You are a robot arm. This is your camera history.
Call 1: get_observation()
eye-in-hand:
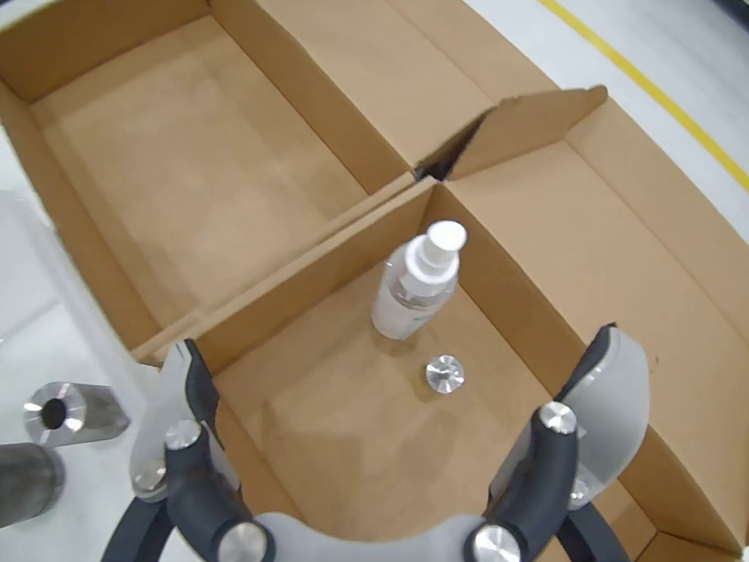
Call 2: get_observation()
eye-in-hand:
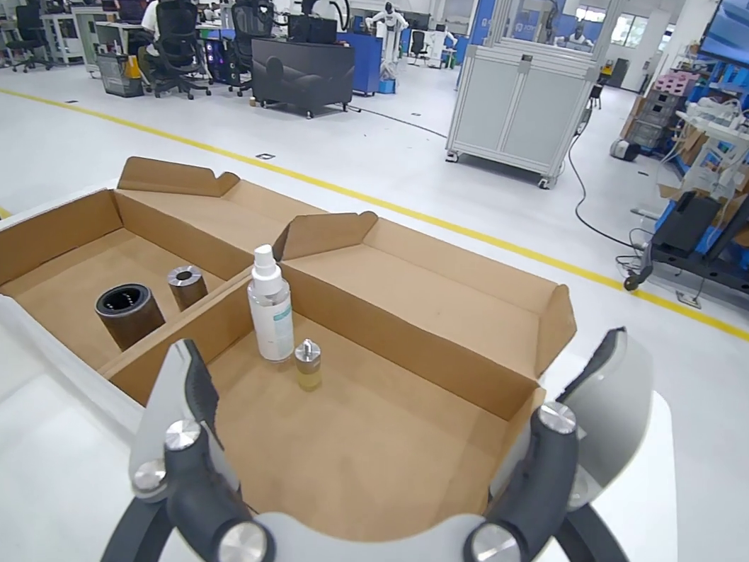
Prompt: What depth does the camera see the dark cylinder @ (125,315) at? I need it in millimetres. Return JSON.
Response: {"answer_mm": 319}

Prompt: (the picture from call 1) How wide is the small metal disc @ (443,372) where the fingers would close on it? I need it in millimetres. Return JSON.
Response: {"answer_mm": 30}

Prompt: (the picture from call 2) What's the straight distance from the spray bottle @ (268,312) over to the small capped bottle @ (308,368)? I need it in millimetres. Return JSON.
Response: {"answer_mm": 69}

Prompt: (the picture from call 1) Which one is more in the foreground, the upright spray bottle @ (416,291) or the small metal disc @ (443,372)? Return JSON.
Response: {"answer": "upright spray bottle"}

